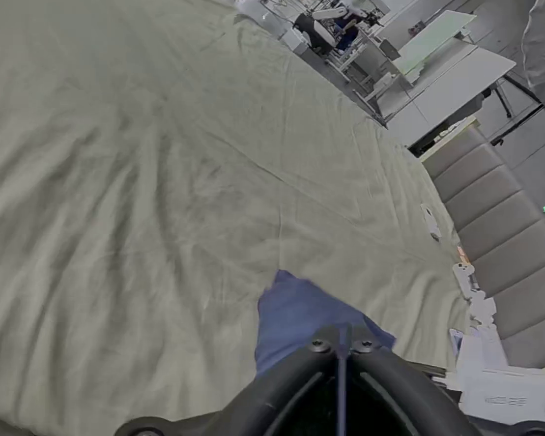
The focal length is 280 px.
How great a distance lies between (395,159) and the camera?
37.76 inches

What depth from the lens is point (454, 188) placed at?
103.2 cm

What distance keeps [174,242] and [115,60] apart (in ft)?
0.91

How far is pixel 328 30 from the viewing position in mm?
3410

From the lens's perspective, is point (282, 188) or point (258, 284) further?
point (282, 188)

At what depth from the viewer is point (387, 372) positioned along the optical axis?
7.1 centimetres

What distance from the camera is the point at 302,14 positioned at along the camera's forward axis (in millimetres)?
3259

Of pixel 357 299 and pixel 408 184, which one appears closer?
pixel 357 299

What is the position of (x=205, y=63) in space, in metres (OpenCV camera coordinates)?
(-0.140, -0.282, 0.469)

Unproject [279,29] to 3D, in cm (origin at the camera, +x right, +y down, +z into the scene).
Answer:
(-3.9, -241.4, 311.0)

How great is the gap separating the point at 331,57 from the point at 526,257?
13.975 ft

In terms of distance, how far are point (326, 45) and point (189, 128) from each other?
3941 mm

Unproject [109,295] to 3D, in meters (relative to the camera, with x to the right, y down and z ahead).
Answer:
(-0.127, 0.058, 0.191)

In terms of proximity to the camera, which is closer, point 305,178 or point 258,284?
point 258,284

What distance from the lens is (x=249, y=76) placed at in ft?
1.82

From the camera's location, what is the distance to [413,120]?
290.9 centimetres

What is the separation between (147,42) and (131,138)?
0.24 m

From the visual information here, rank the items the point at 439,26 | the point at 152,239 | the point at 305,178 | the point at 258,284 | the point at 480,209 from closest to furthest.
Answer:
1. the point at 152,239
2. the point at 258,284
3. the point at 305,178
4. the point at 480,209
5. the point at 439,26

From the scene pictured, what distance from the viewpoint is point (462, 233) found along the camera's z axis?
0.93 metres

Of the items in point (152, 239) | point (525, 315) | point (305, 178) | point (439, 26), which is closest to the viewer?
point (152, 239)

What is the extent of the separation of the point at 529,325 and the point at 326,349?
0.96 meters

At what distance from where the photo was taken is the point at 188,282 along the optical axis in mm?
241

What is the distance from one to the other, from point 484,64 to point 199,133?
347.0 cm
